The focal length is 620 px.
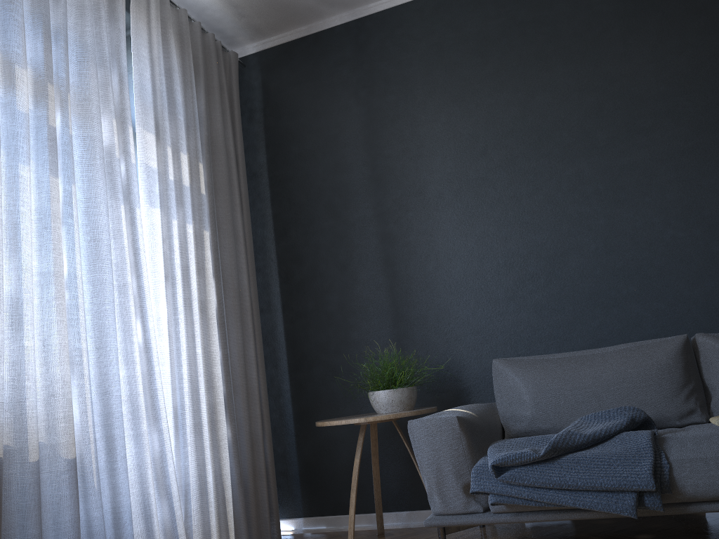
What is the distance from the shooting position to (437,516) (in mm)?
2347

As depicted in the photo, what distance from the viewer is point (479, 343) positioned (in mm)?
3277

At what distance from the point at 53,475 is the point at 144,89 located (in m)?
1.72

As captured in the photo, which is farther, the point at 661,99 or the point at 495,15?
the point at 495,15

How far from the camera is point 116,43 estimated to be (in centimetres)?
264

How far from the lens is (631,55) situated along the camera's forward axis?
3.21m

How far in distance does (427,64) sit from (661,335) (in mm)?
1934

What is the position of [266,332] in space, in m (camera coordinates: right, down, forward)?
(-0.56, 0.32, 3.72)

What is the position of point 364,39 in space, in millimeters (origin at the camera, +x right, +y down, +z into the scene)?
(27, -1445, 3751)

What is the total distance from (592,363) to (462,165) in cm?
129

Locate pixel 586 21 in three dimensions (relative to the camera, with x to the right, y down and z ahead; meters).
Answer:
(1.21, -1.37, 3.31)

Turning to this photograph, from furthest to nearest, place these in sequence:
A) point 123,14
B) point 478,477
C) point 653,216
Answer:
1. point 653,216
2. point 123,14
3. point 478,477

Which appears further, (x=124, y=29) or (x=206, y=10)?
(x=206, y=10)

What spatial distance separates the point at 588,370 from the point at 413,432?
0.87 meters

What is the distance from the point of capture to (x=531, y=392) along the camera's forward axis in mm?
2790

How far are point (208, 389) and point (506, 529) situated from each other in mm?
1553

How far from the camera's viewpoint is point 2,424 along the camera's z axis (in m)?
1.80

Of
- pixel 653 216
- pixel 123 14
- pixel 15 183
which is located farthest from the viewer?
pixel 653 216

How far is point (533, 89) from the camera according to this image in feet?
11.0

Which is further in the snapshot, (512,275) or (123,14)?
(512,275)

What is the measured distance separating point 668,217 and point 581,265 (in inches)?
18.3

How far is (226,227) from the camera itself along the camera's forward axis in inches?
127

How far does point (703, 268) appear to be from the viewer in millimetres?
2965
